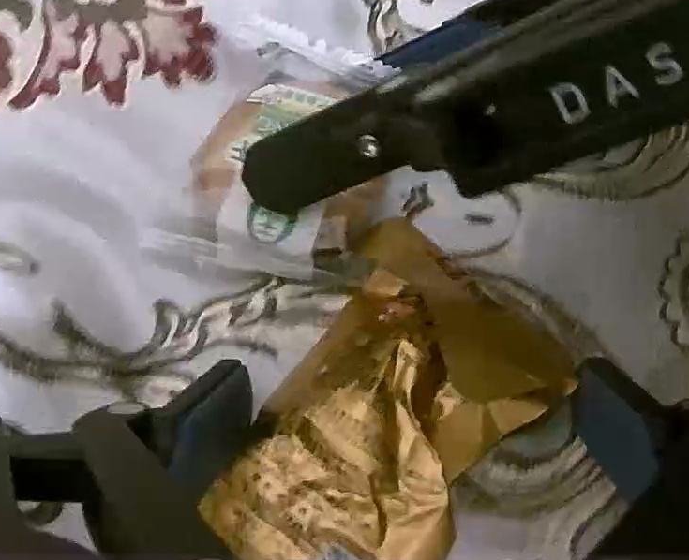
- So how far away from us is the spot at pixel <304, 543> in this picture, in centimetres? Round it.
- 13 centimetres
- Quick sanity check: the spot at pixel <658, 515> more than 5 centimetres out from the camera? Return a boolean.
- true
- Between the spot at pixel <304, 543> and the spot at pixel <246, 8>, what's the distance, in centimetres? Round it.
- 15 centimetres
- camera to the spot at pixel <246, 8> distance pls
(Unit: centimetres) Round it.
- 19 centimetres
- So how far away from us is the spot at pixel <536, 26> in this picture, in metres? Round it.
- 0.11 metres
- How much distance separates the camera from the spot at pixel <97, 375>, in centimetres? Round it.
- 16 centimetres
